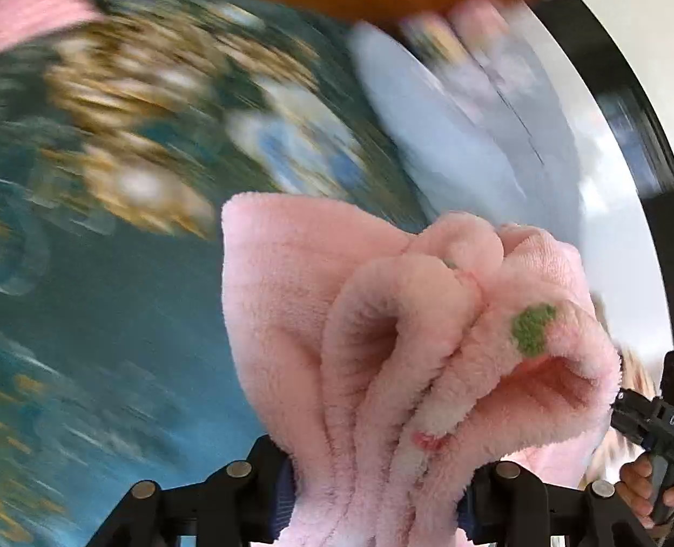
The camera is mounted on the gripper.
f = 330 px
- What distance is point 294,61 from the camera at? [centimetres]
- Estimated at 41.0 cm.
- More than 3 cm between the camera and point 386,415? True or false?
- True.
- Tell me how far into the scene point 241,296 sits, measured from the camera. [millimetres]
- The depth is 90 mm.
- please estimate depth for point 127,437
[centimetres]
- 14.9 cm.
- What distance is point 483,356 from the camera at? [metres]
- It's roughly 0.063 m from the lens.
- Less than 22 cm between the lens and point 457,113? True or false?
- False.
